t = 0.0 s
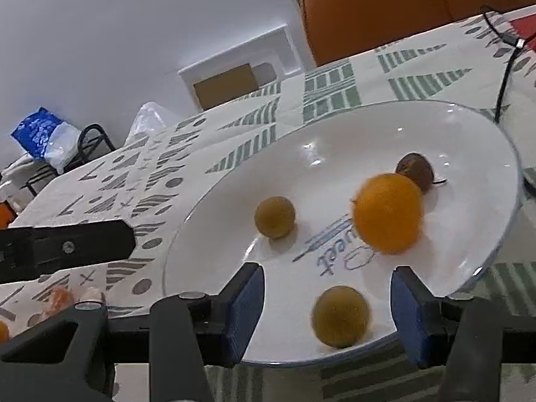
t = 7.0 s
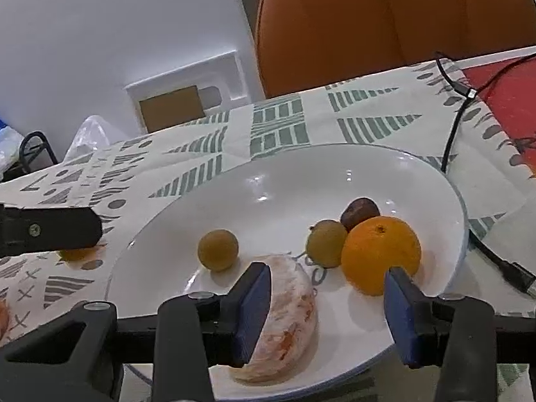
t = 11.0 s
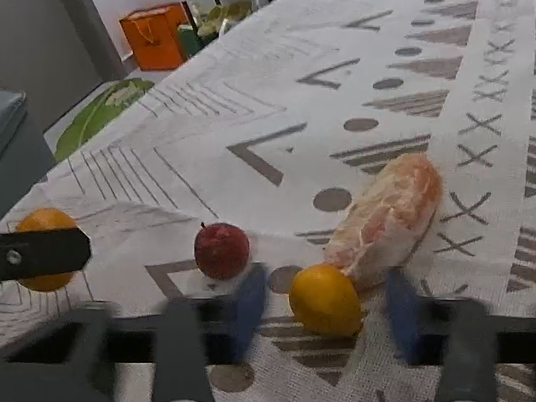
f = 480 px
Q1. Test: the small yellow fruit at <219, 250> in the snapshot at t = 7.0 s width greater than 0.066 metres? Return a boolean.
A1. False

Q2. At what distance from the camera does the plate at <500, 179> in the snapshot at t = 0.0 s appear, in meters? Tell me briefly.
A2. 0.226 metres, roughly.

